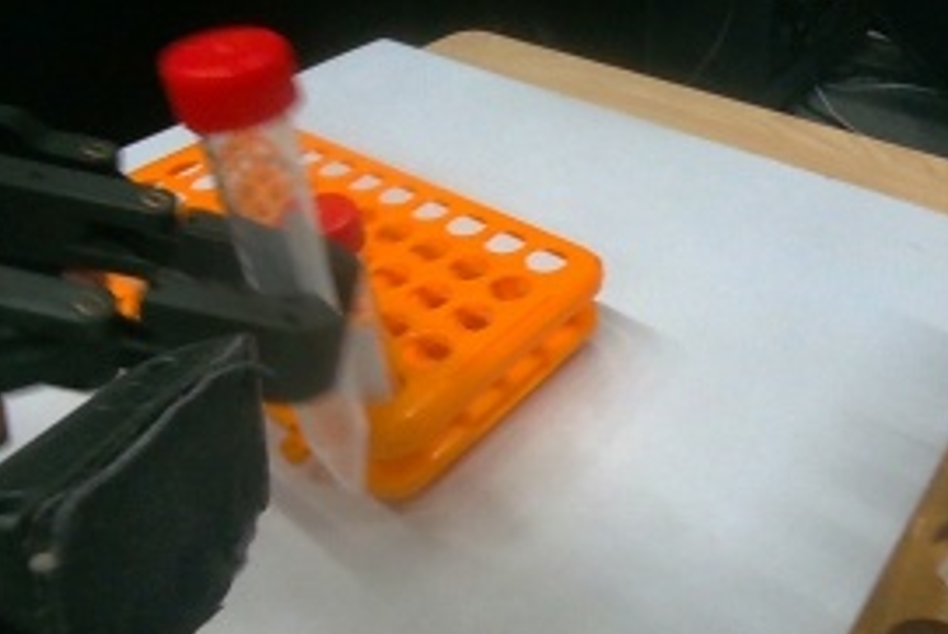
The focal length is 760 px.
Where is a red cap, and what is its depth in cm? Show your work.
Position in the image: (225, 68)
Edge pixels: (168, 94), (290, 63)
Span in the image = √((290 - 168)² + (94 - 63)²) = 126 px
Real span ≈ 2.0 cm
Depth = focal length · real span / span in the image = 760 · 2.0 / 126 = 12.1 cm
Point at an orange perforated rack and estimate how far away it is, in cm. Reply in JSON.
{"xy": [487, 285], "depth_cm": 29.7}
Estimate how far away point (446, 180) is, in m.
0.454
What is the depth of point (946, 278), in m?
0.359
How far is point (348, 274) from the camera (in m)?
0.171
